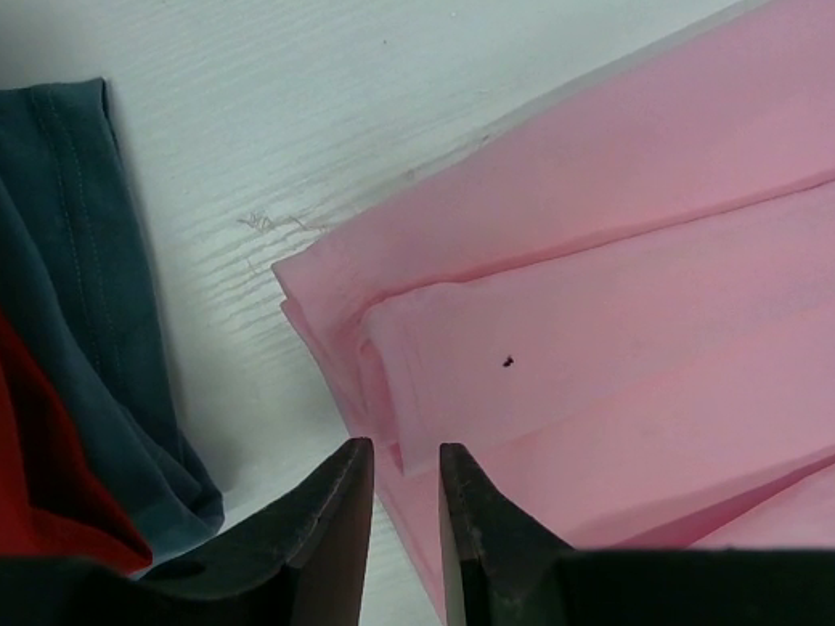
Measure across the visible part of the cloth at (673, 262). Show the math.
Real size ≈ 16.8 cm
Opposite edges: (586, 92), (802, 514)
Size in the image = √((802 - 586)² + (514 - 92)²) = 474 px
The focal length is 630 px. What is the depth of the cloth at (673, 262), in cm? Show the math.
Depth = focal length · real size / size in the image = 630 · 16.8 / 474 = 22.3 cm
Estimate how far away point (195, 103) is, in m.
0.191
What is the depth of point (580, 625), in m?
0.040
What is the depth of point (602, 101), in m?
0.196
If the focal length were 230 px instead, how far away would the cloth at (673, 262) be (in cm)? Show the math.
Depth = focal length · real size / size in the image = 230 · 16.8 / 474 = 8.2 cm
